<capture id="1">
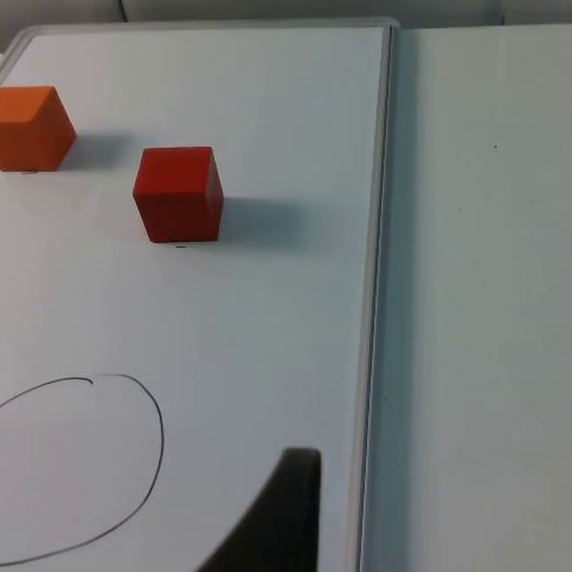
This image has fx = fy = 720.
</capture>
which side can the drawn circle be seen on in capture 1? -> left
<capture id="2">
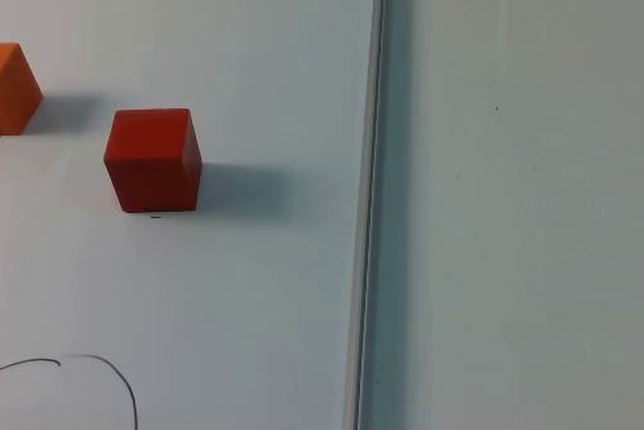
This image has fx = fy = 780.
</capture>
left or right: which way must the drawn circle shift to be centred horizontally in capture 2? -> right
